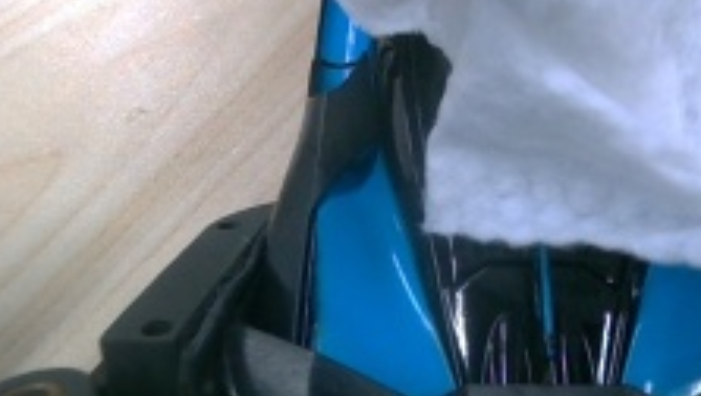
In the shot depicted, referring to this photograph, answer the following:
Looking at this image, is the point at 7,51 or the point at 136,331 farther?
the point at 7,51

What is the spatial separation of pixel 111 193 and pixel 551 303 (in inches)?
3.33

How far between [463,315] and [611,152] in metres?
0.03

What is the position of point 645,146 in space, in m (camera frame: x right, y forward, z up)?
(0.026, 0.057, 0.005)

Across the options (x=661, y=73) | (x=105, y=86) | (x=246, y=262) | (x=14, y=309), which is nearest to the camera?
(x=661, y=73)

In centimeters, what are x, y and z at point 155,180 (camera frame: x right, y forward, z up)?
(-3.4, 12.7, 0.3)

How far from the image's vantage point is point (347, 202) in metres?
0.08

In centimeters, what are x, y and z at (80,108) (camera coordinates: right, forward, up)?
(-5.0, 13.7, 1.7)

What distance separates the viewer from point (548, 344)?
69mm

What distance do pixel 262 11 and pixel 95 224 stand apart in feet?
0.18

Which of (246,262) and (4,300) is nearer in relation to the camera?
(246,262)

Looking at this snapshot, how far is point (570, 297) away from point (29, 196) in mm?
98

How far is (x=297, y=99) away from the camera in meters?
0.13

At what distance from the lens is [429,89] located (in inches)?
3.19

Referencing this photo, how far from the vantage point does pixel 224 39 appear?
0.14 m

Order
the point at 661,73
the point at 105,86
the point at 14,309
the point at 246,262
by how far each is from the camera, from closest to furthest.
1. the point at 661,73
2. the point at 246,262
3. the point at 14,309
4. the point at 105,86

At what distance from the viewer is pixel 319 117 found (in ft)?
0.29

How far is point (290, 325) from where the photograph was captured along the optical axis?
73mm

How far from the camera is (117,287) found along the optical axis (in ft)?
0.38

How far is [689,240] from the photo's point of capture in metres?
0.06
